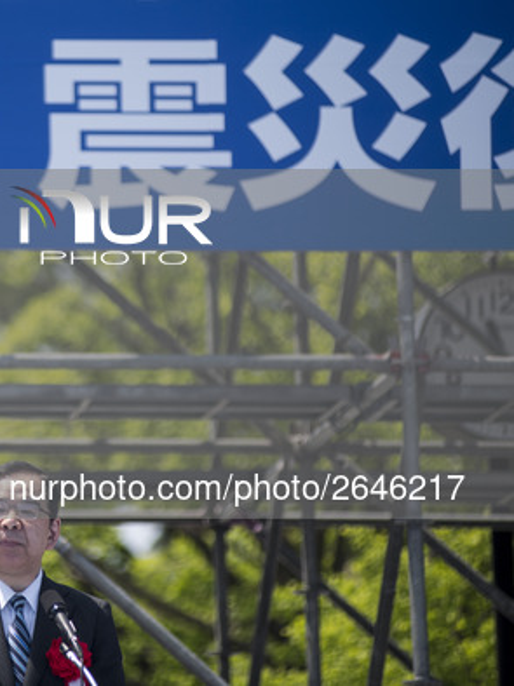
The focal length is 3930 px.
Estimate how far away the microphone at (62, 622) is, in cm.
1253.1
